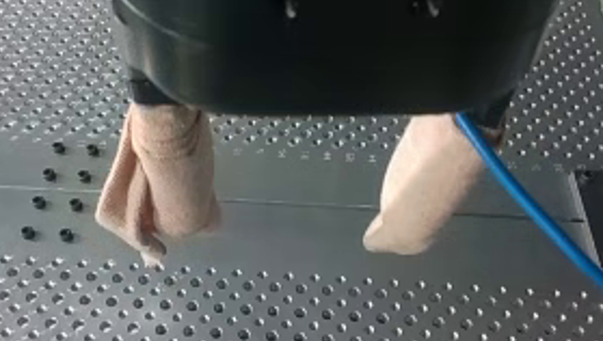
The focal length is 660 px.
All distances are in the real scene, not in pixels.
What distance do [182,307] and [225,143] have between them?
16.4 cm

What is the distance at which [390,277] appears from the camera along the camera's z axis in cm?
50.5

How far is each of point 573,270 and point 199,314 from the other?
288 mm

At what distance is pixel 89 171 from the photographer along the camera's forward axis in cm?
55.4

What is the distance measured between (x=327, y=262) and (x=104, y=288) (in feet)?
0.559

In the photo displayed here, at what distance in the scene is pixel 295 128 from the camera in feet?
1.963

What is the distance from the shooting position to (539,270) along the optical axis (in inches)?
20.34

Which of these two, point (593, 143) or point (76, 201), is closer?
point (76, 201)

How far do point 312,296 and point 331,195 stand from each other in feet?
0.321

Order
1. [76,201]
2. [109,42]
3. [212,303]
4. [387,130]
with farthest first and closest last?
[109,42]
[387,130]
[76,201]
[212,303]

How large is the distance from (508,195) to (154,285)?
0.301 metres

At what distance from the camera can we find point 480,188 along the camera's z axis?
566 mm

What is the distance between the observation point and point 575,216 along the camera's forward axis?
55.2 cm

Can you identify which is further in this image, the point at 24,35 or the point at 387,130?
the point at 24,35

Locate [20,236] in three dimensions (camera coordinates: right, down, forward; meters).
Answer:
(-0.222, 0.052, 0.510)

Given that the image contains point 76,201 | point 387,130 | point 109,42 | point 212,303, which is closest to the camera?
point 212,303

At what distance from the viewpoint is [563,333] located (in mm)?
486

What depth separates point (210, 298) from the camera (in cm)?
48.4

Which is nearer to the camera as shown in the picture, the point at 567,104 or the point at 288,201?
the point at 288,201

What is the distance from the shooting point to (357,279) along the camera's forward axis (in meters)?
0.502

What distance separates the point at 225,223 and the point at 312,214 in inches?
2.80

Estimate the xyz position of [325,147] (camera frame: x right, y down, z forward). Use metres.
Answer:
(0.021, -0.020, 0.585)

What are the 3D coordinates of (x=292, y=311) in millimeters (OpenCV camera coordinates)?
(-6, 104, 481)
